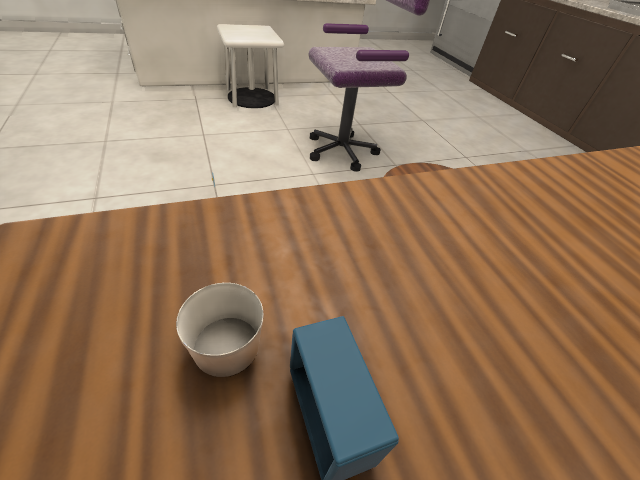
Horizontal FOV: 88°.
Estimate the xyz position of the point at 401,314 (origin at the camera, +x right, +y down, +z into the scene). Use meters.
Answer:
(0.124, 0.113, 0.505)

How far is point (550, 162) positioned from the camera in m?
0.91

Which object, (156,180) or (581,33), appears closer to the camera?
(156,180)

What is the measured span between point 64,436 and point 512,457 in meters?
0.49

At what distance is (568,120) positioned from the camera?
2816mm

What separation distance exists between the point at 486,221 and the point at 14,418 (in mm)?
786

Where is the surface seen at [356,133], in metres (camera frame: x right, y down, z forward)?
(0.280, -0.818, 2.559)

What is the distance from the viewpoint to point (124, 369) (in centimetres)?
40.6

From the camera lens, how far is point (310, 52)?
6.563 ft

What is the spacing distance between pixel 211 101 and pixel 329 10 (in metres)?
1.27

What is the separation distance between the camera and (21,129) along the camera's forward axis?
2122 mm

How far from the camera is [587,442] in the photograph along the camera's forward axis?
0.40m

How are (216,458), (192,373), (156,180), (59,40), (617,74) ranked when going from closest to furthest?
(216,458), (192,373), (156,180), (617,74), (59,40)

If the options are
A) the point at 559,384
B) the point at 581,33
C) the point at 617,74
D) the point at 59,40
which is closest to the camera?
the point at 559,384

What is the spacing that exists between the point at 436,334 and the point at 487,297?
0.13m

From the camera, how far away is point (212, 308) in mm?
445

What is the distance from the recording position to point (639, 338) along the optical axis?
519mm

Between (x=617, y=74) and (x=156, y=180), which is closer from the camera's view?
(x=156, y=180)

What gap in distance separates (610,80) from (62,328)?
11.482 ft

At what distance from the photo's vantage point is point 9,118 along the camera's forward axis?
220.0 cm

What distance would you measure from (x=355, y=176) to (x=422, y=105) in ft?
4.82

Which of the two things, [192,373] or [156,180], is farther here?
[156,180]

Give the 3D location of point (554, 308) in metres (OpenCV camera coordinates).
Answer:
(0.383, 0.112, 0.544)
